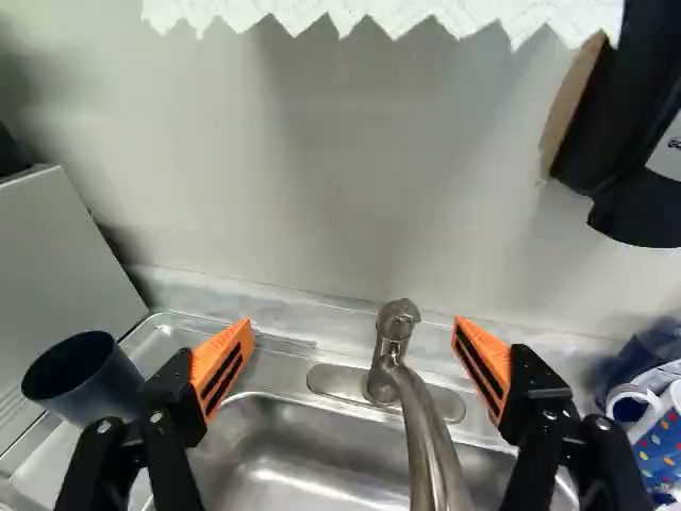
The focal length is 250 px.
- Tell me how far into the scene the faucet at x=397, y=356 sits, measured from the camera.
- About 13 inches.
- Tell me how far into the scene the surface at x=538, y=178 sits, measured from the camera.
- About 12 inches.
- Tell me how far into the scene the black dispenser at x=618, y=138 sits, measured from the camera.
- About 9 inches.
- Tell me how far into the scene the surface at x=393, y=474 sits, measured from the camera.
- About 18 inches.
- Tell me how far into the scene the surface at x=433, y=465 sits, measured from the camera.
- About 7 inches.
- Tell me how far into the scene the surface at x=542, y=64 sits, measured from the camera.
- About 9 inches.
